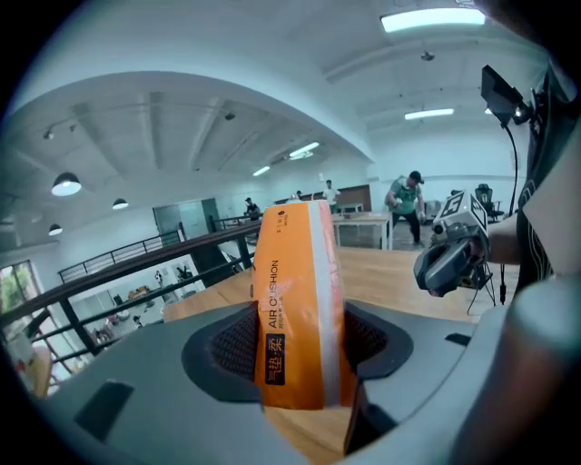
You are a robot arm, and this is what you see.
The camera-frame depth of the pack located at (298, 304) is 7.2 cm.
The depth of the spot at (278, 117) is 297.8 cm.
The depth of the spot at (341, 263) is 69.7 cm.
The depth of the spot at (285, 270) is 8.6 cm.
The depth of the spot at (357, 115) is 300.6 cm.
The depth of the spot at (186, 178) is 467.0 cm.
